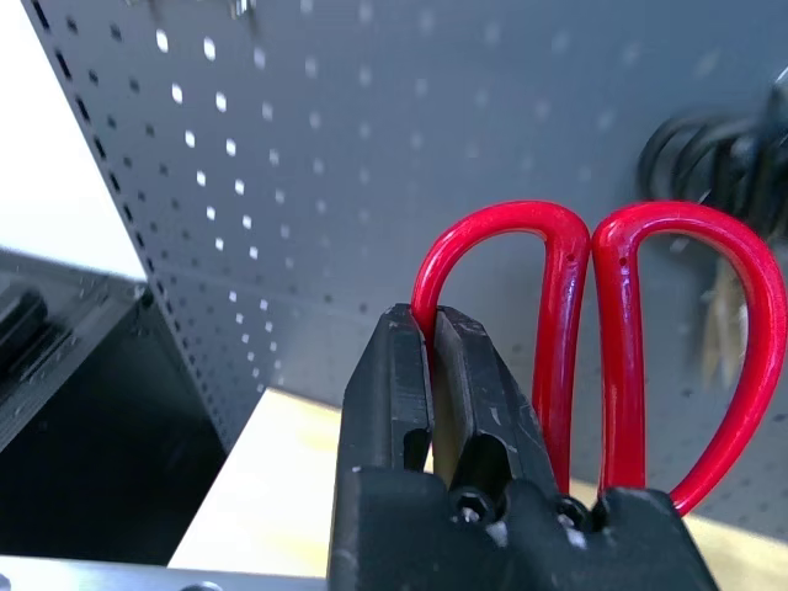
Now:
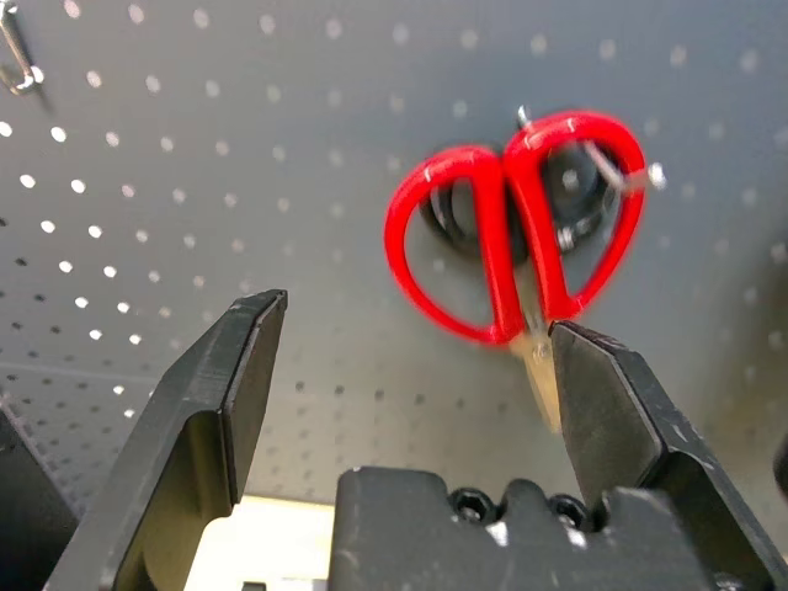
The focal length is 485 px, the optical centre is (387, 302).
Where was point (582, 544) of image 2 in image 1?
on the gripper
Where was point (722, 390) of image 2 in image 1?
out of view
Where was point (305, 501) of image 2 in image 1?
hidden
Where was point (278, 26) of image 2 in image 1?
out of view
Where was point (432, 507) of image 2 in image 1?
on the gripper
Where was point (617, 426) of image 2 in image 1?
on the gripper
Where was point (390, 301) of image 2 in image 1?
hidden
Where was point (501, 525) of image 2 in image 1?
on the gripper
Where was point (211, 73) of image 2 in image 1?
out of view
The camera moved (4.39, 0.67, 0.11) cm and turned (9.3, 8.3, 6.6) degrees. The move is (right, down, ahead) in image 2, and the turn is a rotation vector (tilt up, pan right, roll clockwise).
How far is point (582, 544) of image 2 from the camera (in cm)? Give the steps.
Match in image 1: it moves with the camera, so can't triangulate
Depth by eye ≈ 5.8 cm
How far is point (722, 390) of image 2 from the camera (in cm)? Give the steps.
Match in image 1: out of view, so can't triangulate
Depth by eye ≈ 24.9 cm
